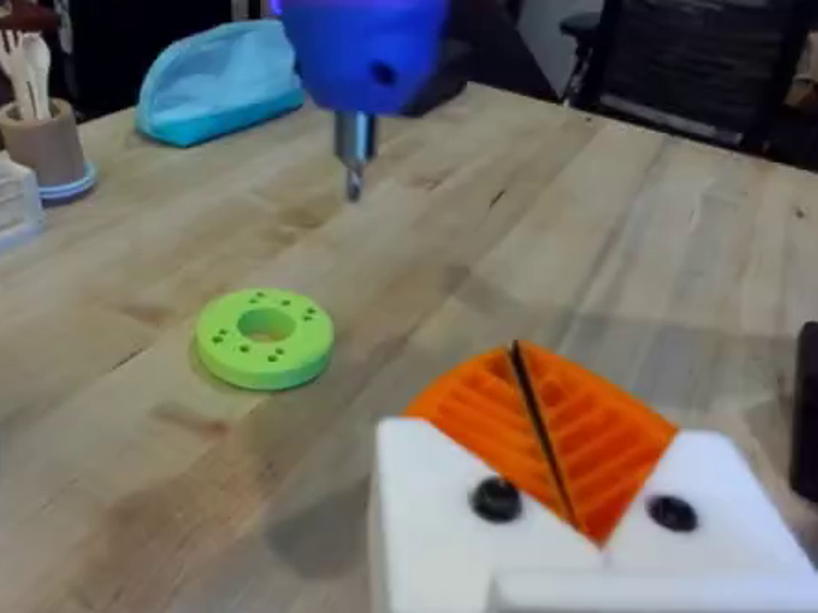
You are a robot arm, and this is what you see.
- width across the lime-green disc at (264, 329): 8.7 cm.
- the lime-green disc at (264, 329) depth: 45.4 cm.
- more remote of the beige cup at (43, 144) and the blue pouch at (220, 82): The blue pouch.
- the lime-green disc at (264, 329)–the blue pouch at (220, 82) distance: 37.2 cm.
